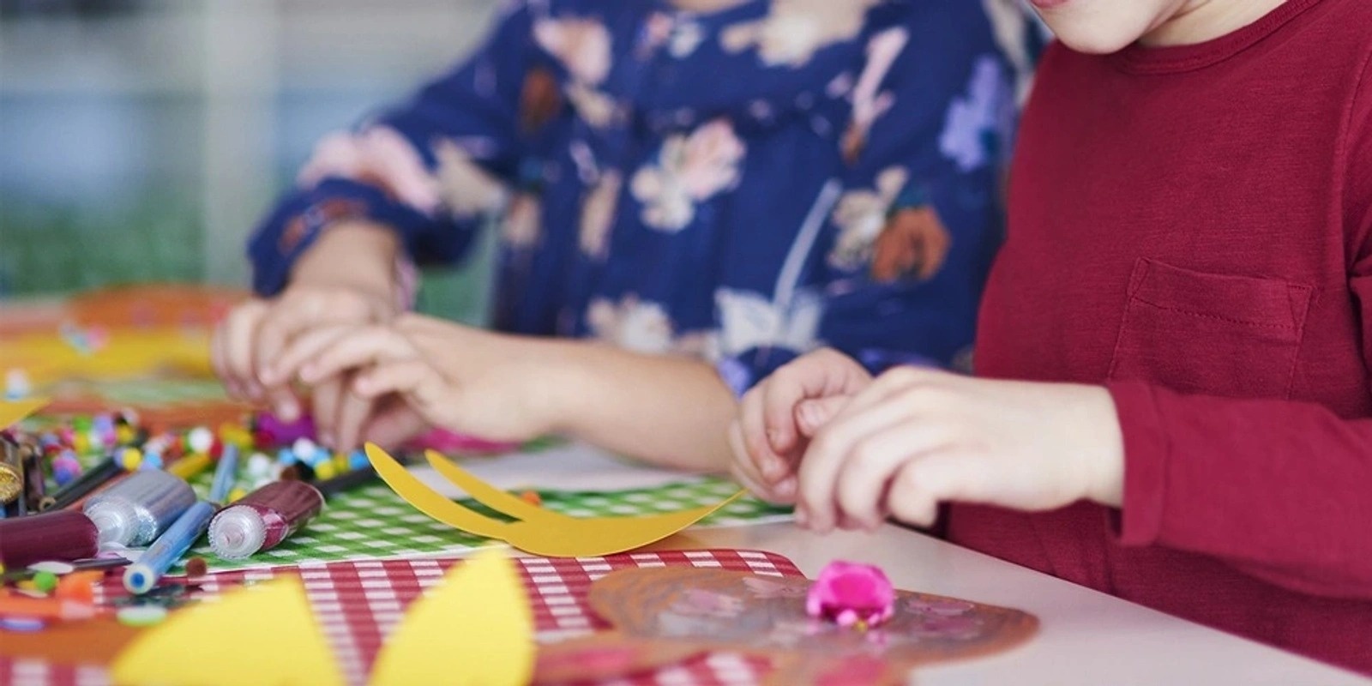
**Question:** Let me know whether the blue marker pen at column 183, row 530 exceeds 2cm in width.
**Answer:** no

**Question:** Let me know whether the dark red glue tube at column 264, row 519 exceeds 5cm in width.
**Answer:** no

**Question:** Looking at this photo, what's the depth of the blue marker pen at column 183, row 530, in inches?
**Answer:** Relative to the camera, the blue marker pen at column 183, row 530 sits at a depth of 34.8in.

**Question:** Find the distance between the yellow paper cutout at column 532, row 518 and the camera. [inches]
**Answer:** The yellow paper cutout at column 532, row 518 lies at roughly 36.8in from the camera.

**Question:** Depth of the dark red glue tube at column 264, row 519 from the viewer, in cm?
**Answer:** The camera is separated from the dark red glue tube at column 264, row 519 by 89.4cm.

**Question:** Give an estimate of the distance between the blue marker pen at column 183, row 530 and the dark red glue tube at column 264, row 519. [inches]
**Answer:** The 3D distance between the blue marker pen at column 183, row 530 and the dark red glue tube at column 264, row 519 comes to 1.2in.

